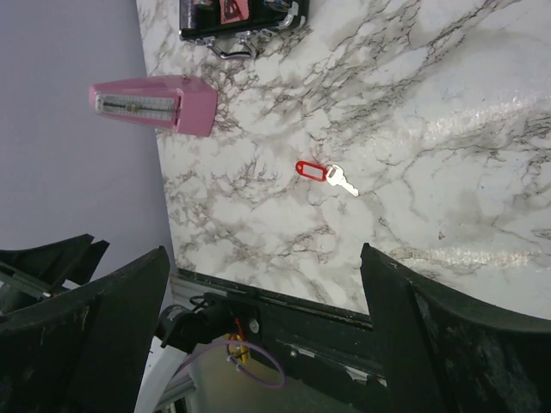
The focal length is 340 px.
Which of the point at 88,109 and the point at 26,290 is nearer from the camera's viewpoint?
the point at 26,290

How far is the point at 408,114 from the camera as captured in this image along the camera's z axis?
1.181ft

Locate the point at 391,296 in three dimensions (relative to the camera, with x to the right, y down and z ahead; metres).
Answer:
(0.036, 0.028, 0.108)

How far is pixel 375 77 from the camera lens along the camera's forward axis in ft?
1.25

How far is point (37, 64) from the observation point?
735 millimetres

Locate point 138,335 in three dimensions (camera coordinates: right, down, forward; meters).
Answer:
(-0.048, 0.043, 0.114)

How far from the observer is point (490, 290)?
32.5 cm

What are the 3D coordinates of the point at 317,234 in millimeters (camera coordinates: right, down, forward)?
(56, 37, 486)

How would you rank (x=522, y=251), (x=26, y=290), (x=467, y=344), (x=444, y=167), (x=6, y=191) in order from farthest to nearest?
(x=6, y=191), (x=26, y=290), (x=444, y=167), (x=522, y=251), (x=467, y=344)

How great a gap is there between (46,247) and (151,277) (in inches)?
16.02

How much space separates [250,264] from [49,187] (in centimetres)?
49.1

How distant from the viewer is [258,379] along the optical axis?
653mm

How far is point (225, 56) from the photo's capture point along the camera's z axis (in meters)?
0.56

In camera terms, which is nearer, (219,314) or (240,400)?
(219,314)

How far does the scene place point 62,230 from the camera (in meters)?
0.75

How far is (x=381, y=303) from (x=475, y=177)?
26.0cm

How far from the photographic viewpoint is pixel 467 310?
7.7cm

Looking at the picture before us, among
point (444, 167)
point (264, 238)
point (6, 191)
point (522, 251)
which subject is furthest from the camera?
point (6, 191)

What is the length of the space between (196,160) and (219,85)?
171 mm

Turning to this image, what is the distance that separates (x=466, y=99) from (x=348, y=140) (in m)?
0.14

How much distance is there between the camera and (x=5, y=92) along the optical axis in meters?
0.70

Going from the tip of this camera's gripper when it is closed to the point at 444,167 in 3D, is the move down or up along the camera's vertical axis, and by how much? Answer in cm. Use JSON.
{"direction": "up", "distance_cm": 6.1}

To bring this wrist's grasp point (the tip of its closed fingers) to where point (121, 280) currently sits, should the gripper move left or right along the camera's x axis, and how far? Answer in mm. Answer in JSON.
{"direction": "left", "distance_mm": 42}

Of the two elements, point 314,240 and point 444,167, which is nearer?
point 444,167

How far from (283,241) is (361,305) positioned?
0.16m

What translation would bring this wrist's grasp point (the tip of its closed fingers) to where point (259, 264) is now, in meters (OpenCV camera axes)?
(-0.027, 0.080, 0.454)

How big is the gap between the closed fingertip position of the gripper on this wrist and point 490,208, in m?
0.26
